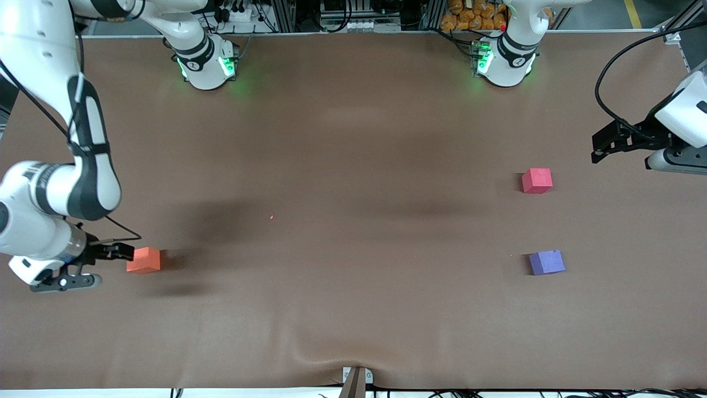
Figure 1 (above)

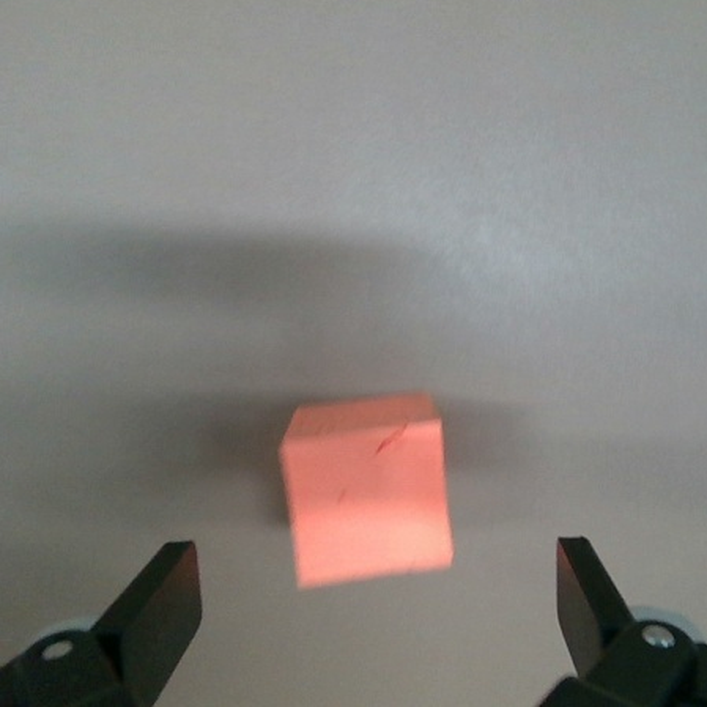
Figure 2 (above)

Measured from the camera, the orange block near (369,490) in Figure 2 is 24.0 centimetres away.
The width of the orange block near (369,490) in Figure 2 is 6.2 centimetres.
